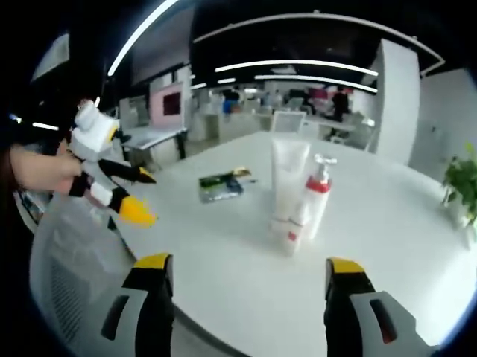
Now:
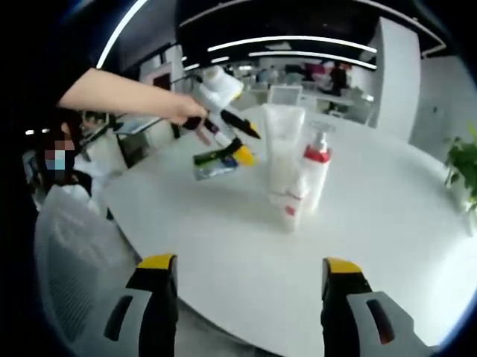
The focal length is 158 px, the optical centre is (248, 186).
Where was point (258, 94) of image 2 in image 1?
[262, 119]
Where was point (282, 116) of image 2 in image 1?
[287, 149]
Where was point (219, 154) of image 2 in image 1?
[224, 178]
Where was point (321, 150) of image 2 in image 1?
[322, 181]
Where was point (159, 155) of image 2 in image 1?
[165, 174]
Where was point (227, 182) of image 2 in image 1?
[232, 206]
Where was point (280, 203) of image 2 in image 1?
[282, 229]
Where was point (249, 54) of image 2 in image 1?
[255, 77]
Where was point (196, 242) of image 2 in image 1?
[200, 261]
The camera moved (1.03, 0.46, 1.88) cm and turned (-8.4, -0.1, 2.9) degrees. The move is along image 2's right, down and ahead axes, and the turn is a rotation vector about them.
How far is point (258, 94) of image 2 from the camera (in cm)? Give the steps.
Match in image 1: (262, 119)
Lens distortion: too large to triangulate
Depth by eye ~ 235.2 cm
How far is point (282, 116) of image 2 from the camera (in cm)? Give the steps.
Match in image 1: (287, 149)
Lens distortion: too large to triangulate
Depth by eye ~ 20.3 cm
